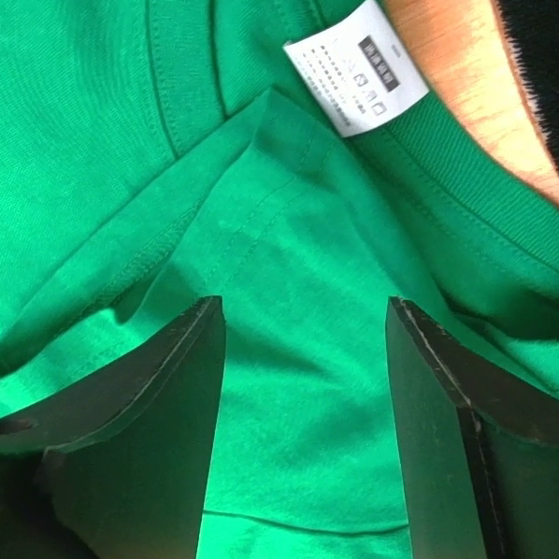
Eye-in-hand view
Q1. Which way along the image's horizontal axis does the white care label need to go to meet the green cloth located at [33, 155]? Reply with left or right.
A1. Left

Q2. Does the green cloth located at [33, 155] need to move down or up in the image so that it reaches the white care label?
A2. Up

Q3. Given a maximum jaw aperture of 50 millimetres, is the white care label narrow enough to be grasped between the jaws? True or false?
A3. True

